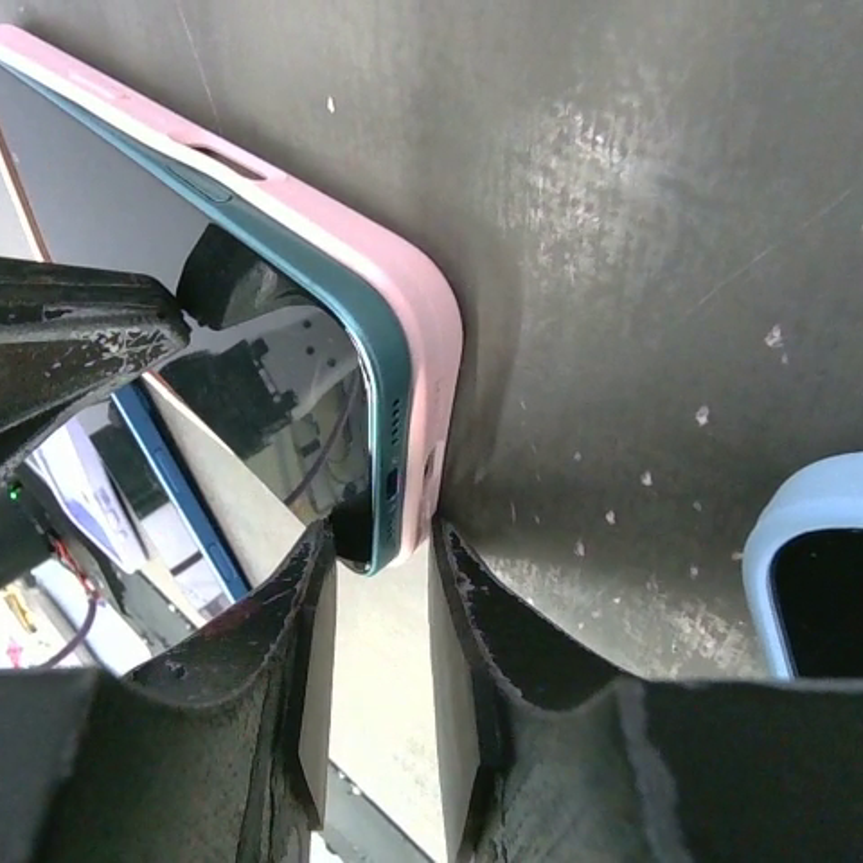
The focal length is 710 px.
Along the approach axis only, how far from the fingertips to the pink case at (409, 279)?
0.005 m

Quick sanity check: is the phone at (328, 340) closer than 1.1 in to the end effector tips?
No

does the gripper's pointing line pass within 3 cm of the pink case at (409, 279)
No

